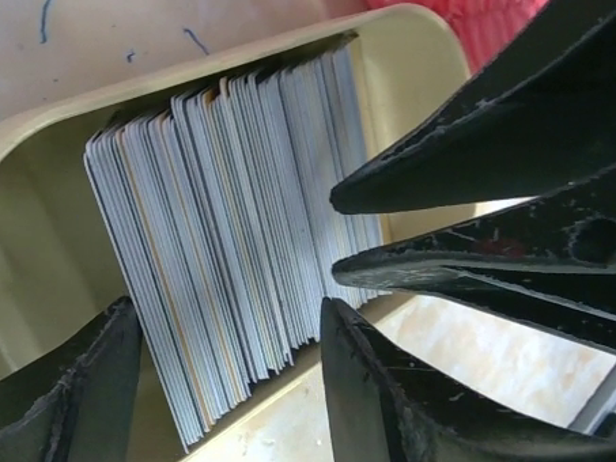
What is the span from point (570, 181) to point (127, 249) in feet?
0.38

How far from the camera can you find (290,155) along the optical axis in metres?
0.17

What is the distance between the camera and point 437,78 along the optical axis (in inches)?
8.86

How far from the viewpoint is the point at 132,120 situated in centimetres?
14.0

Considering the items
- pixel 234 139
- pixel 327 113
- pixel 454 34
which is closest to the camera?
pixel 234 139

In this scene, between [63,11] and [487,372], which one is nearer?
[63,11]

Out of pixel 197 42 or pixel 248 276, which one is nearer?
pixel 248 276

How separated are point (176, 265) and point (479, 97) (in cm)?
8.2

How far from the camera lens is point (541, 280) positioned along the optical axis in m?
0.14

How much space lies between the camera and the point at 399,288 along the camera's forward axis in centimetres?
16.2

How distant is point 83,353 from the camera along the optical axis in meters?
0.10

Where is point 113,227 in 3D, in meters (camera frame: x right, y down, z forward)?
(-0.046, -0.001, 0.135)

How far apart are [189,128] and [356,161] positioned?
2.57 inches

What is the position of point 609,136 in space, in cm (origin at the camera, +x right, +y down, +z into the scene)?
(6.8, -2.2, 14.4)

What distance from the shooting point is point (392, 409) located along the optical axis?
0.283ft

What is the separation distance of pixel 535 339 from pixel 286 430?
0.20m

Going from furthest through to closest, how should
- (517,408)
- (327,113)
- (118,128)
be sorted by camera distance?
(517,408) > (327,113) > (118,128)

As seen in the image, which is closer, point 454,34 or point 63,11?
point 63,11

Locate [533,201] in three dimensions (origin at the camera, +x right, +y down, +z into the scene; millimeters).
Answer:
(42, -6, 118)

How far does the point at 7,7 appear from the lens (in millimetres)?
153

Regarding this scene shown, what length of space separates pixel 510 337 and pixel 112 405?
30.1cm

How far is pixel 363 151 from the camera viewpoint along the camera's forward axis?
0.20 meters

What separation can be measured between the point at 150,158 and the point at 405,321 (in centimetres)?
18.7
